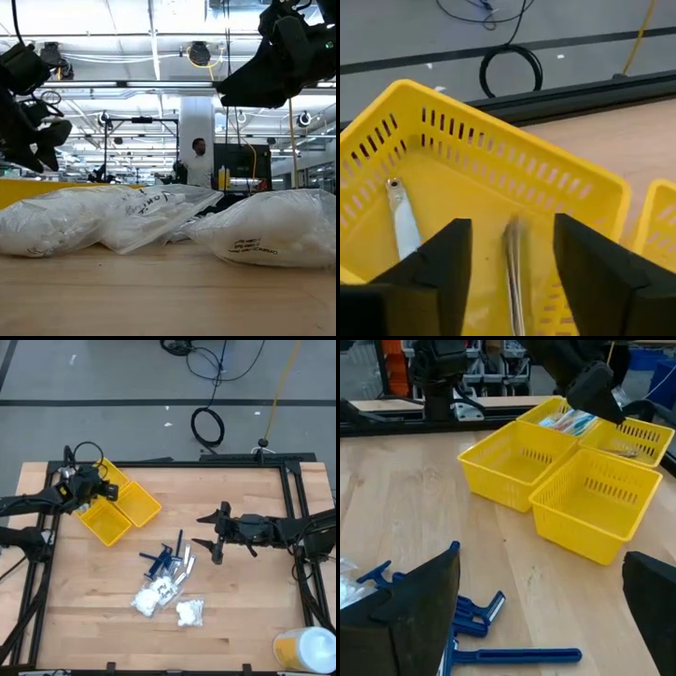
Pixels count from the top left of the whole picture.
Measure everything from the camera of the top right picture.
Q1. what sideways move puts the gripper in line with the slim silvery stick at (512, 271)?
A1. Right 8mm

Q2. how much the gripper must go left-right, up-down and front-back for touching the pale tube at (403, 224)?
A2. Left 59mm, then down 39mm, then forward 67mm

Q3. How far forward is the slim silvery stick at (512, 271), measured from the fingertips along where the gripper points?
A3. Around 56mm

